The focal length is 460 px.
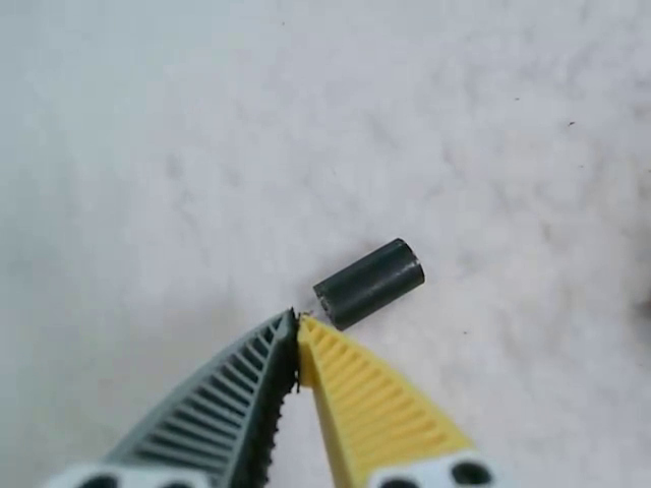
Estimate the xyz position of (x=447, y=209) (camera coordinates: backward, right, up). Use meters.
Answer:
(-0.178, 0.047, 0.014)

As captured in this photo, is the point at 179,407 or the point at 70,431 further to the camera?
the point at 70,431

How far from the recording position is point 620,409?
15.2cm

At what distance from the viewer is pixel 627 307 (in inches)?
6.42

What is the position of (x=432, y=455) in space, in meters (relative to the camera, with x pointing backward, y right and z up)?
(-0.080, 0.018, -0.037)

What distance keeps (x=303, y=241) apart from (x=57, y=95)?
0.434ft

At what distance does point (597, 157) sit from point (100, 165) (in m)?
0.202

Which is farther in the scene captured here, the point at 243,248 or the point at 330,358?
the point at 243,248

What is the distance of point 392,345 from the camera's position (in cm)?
16.2

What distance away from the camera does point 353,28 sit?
8.31 inches

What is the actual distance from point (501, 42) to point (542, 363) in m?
0.139

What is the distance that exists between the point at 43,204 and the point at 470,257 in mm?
171

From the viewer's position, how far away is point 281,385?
0.109 meters

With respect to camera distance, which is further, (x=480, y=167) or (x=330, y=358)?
(x=480, y=167)

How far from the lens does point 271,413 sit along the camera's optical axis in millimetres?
99

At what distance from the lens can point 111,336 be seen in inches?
6.59

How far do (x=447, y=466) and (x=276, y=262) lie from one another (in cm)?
11.0

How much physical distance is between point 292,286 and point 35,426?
0.329ft

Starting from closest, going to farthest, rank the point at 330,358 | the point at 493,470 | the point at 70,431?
the point at 493,470 < the point at 330,358 < the point at 70,431

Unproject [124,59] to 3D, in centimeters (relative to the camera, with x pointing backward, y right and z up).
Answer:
(-21.1, -9.2, 8.5)

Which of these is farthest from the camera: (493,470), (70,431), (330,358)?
(70,431)

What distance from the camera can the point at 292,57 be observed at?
20.7cm

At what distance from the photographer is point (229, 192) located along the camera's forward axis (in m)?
0.185
